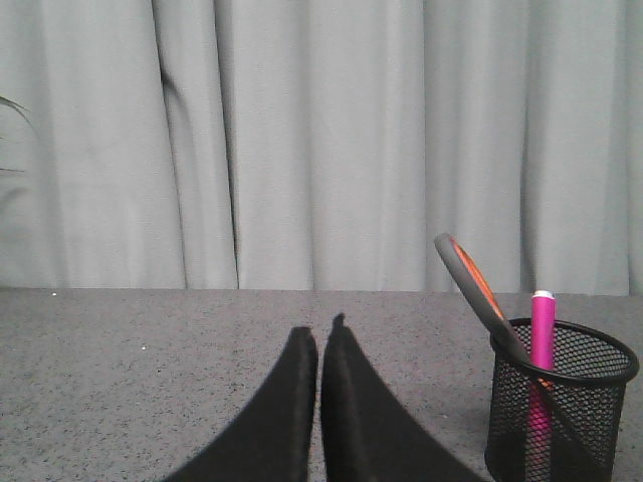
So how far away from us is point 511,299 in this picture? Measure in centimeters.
67.6 centimeters

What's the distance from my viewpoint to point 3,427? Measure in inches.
15.4 inches

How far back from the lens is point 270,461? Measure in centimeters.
6.4 centimeters

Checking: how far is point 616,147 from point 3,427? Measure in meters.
0.729 meters

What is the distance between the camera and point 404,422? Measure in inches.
3.0 inches

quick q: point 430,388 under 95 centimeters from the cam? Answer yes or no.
Yes

